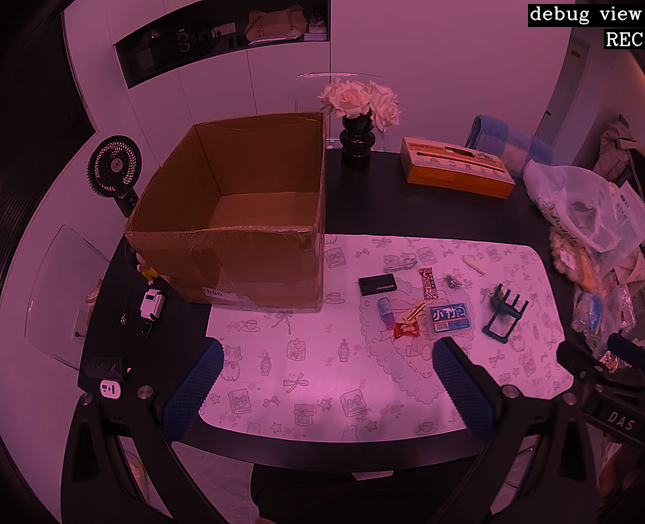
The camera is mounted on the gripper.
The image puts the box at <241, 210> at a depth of 20.4 in.
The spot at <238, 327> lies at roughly 15.7 in from the camera.
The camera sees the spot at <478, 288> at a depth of 17.0 in.
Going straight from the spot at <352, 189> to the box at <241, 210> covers 10.3 in.
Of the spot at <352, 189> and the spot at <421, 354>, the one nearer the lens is the spot at <421, 354>.
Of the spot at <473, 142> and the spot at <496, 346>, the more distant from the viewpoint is the spot at <473, 142>.
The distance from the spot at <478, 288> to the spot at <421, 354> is 7.4 in.
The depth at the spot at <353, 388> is 13.7 in.
